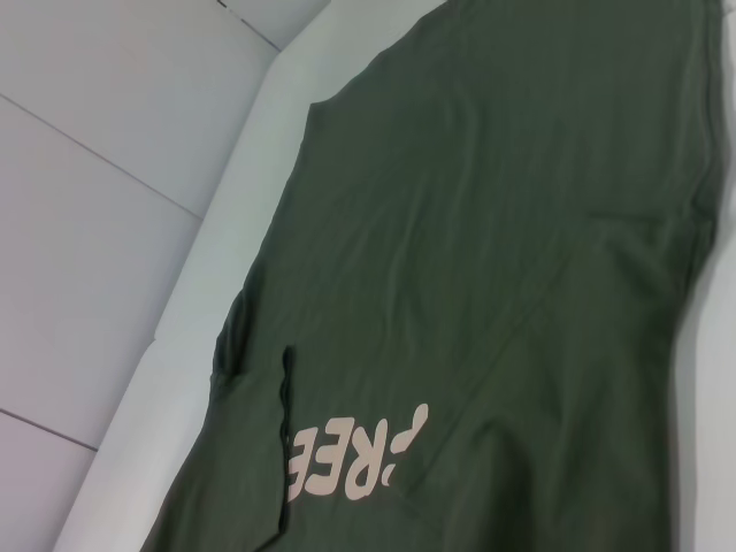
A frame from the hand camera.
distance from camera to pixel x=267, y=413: 57.7 centimeters.
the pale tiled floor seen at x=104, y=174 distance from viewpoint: 105.5 centimeters.
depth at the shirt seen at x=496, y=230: 44.5 centimeters.
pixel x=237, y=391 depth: 64.6 centimeters.
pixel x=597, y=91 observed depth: 43.5 centimeters.
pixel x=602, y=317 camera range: 33.1 centimeters.
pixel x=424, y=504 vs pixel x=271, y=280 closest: Pixel x=424, y=504.
